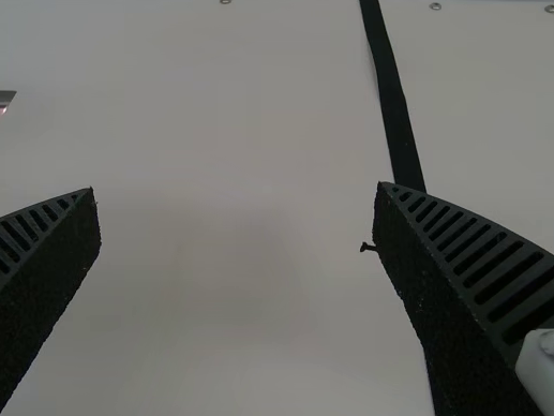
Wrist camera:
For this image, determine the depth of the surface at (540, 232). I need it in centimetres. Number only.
33.2
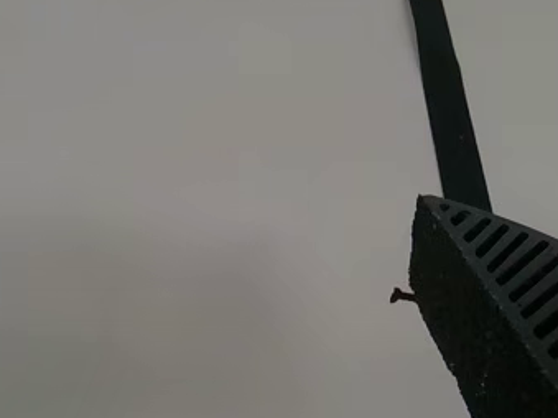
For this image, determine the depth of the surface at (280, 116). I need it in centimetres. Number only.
39.2
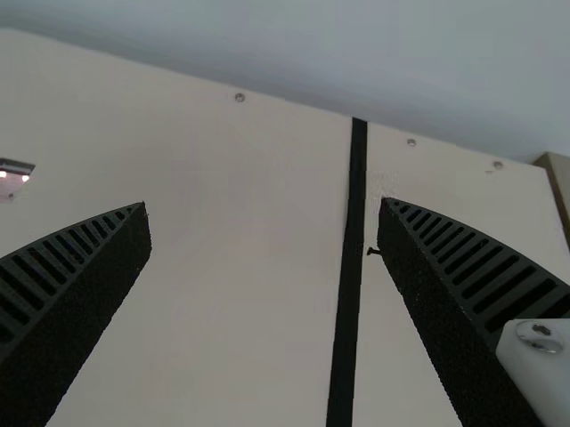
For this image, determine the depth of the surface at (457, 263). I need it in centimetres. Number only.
8.6
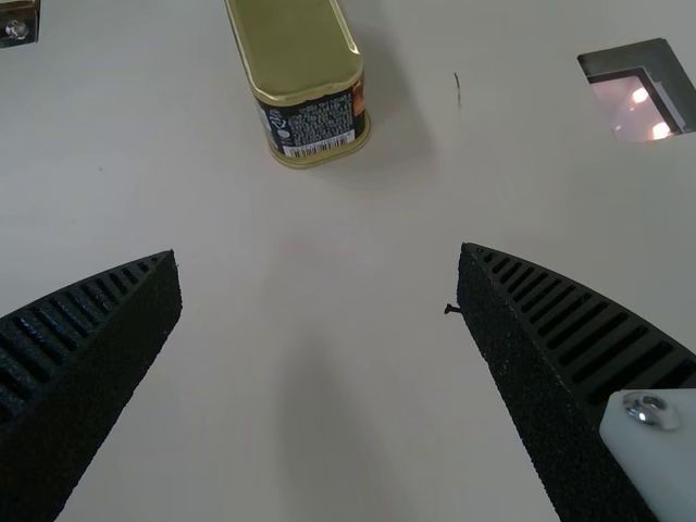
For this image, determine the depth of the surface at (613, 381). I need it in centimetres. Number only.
6.9
